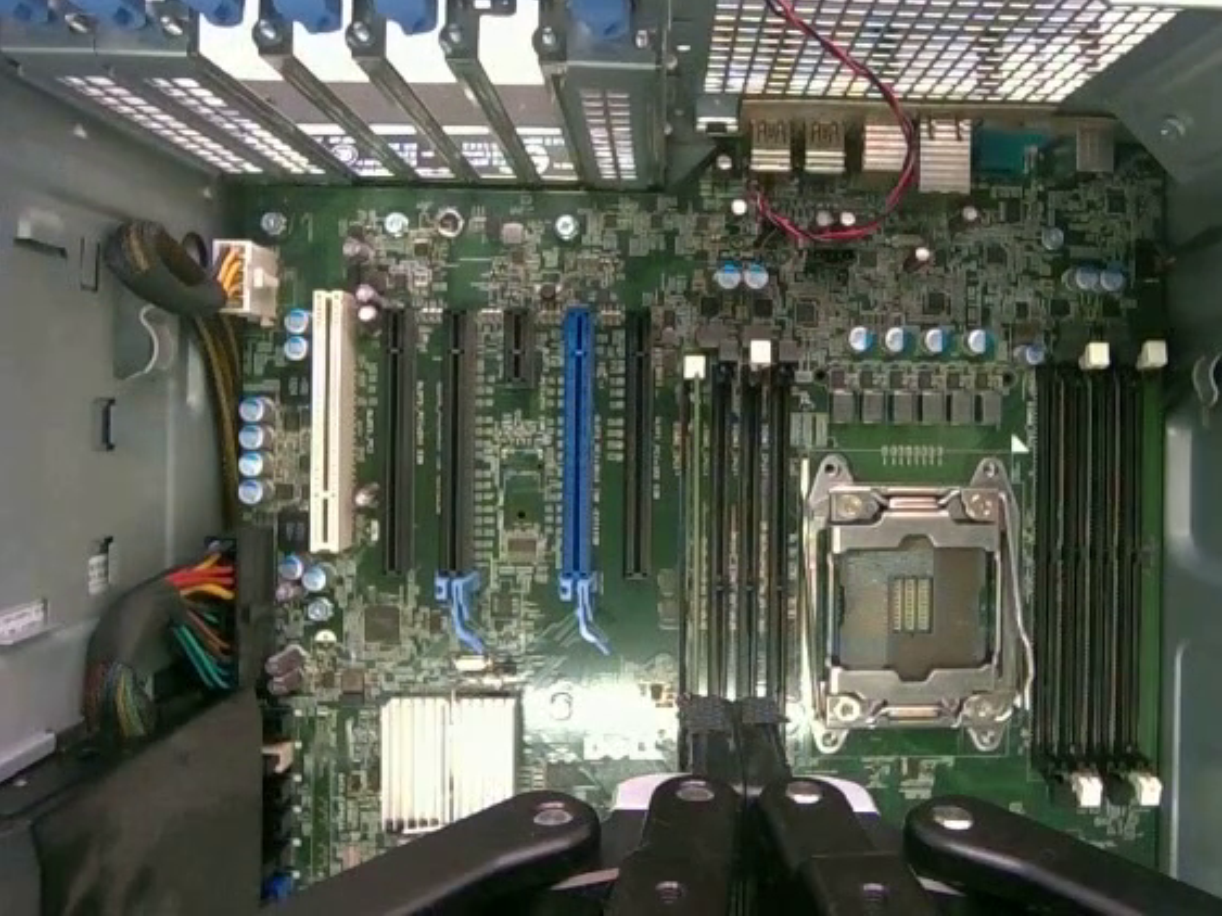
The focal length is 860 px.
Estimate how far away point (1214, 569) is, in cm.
28.2
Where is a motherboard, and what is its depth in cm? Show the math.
Position in the image: (611, 454)
Endpoints: (271, 527), (1157, 504)
Span in pixels = √((1157 - 271)² + (527 - 504)²) = 886 px
True span ≈ 31.0 cm
Distance from the camera = focal length × true span / span in pixels = 860 × 31.0 / 886 = 30.1 cm
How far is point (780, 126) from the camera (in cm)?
28.3
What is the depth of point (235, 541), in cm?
27.0
